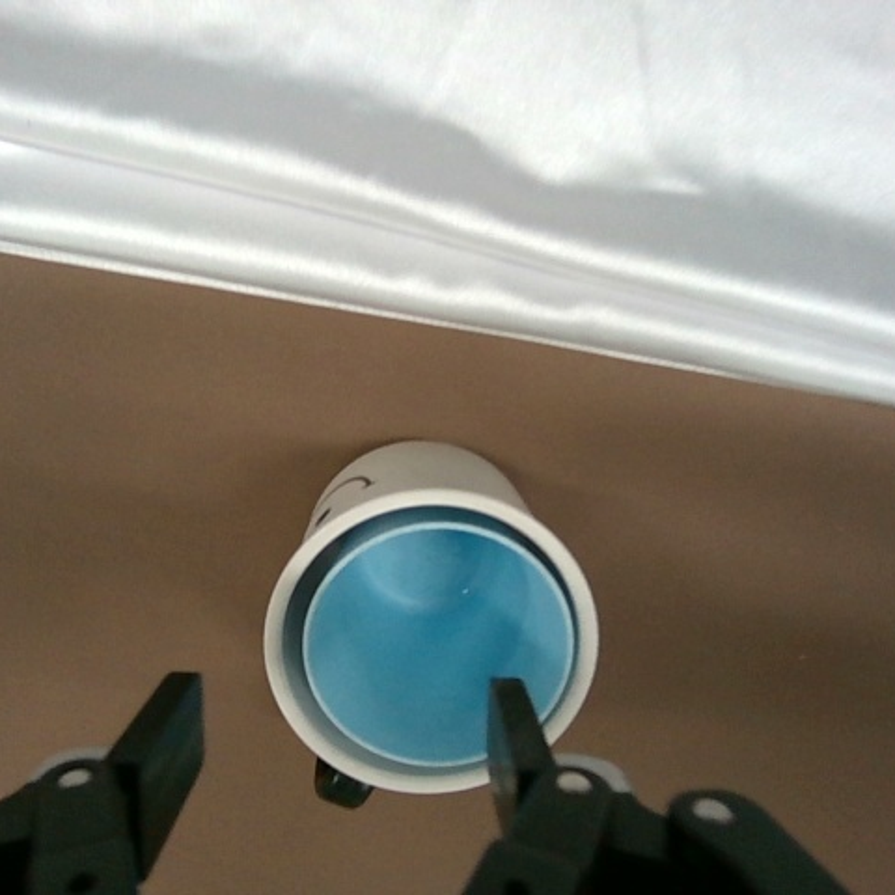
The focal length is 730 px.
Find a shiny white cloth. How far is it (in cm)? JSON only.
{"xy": [726, 187], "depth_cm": 24.5}
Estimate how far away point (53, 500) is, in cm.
28.1
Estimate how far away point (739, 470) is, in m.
0.275
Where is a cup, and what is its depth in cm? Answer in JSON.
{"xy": [424, 588], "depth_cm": 28.3}
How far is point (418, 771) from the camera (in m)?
0.205
